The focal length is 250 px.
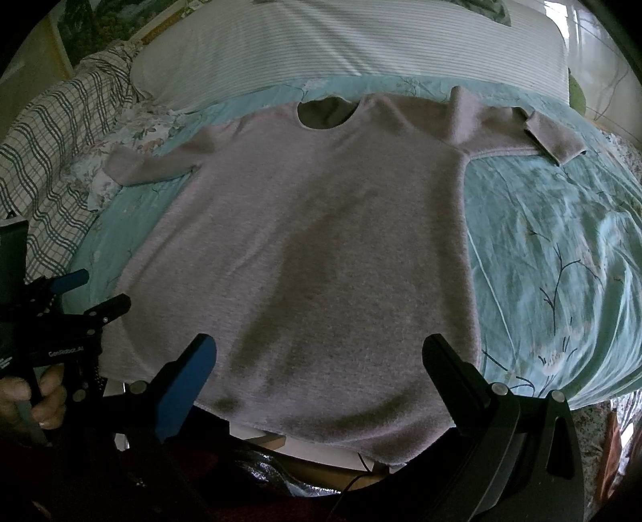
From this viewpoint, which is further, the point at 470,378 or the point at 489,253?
the point at 489,253

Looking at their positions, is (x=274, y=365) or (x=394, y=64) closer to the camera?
(x=274, y=365)

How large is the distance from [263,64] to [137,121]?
1.551 ft

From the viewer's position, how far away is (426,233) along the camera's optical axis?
0.680 feet

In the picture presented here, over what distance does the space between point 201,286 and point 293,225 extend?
0.379 ft

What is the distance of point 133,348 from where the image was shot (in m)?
0.203

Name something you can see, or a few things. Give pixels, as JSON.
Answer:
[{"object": "teal bedspread", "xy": [562, 249]}]

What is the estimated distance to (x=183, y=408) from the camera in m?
0.071

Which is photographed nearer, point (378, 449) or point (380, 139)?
point (378, 449)

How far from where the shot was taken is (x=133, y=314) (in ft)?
0.718

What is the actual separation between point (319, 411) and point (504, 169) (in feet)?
1.140

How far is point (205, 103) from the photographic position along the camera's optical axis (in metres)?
0.617

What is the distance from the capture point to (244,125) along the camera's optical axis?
48.3 centimetres

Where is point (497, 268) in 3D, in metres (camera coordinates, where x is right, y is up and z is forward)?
(0.151, 0.000, 0.169)

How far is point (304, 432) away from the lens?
6.07 inches

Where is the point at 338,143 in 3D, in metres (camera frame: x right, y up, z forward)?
(0.032, 0.196, 0.352)

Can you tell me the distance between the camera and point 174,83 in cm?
54.6

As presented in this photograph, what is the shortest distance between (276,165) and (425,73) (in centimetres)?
53.8
